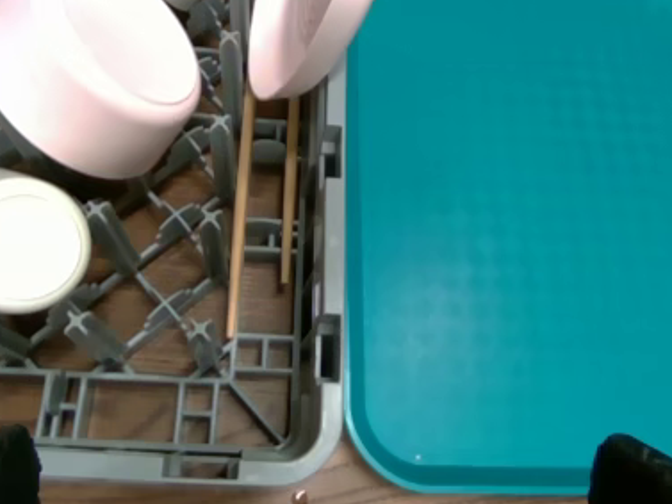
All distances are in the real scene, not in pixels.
The spot at (560, 422) and the spot at (81, 47) are 32.8 centimetres apart.
The spot at (464, 246) and the spot at (460, 266) are 1.4 centimetres apart.
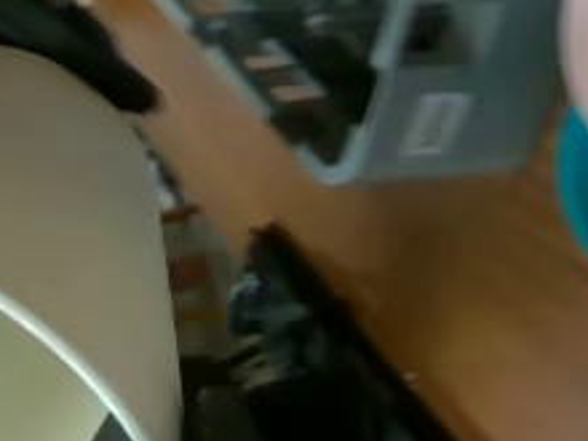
The spot at (436, 402) and the spot at (471, 311) are 6.7 centimetres apart.
The spot at (399, 295) and the spot at (511, 330) are 8.6 centimetres apart.
